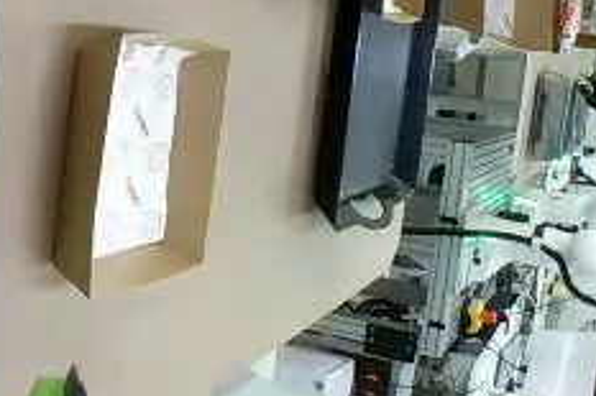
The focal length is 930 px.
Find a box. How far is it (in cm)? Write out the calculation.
Location: (198, 85)
Edge pixels: (125, 288), (154, 34)
Apparent size = √((154 - 125)² + (288 - 34)²) = 256 px
True size ≈ 15.1 cm
Distance from the camera = focal length × true size / apparent size = 930 × 15.1 / 256 = 54.9 cm
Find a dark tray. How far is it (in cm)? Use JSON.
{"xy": [387, 131], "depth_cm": 101.8}
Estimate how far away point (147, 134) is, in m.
0.561
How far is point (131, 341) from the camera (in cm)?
57.3
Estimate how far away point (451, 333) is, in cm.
247.7
